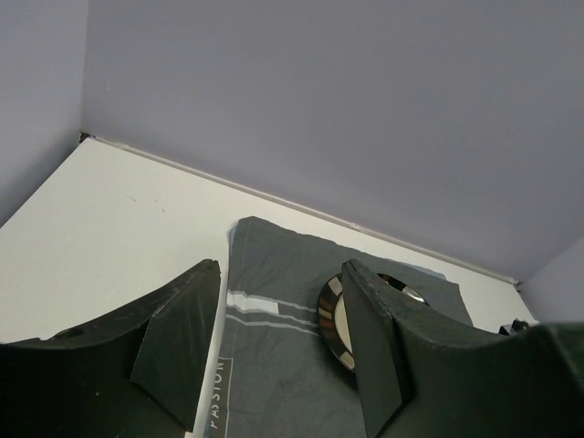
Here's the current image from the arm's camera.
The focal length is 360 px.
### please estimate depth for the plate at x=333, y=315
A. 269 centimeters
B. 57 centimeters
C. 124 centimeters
B

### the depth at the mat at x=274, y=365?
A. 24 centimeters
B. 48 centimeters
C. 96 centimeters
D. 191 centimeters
B

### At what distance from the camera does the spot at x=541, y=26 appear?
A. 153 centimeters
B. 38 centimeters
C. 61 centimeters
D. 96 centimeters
C

